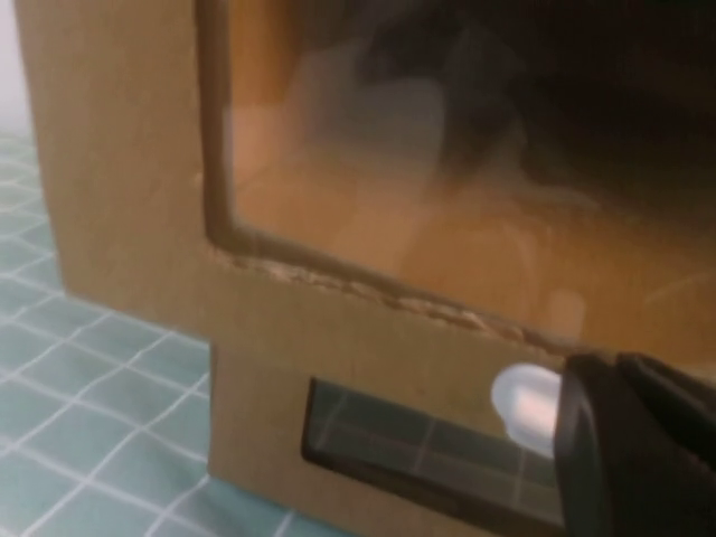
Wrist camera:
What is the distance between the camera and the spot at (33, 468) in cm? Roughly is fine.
30 cm
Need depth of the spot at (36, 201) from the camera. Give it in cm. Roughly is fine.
54 cm
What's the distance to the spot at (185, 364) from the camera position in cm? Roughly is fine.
37 cm
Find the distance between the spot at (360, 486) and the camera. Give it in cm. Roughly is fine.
27 cm
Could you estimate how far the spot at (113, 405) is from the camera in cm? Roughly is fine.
34 cm
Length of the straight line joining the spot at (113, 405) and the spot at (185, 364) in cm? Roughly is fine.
5 cm
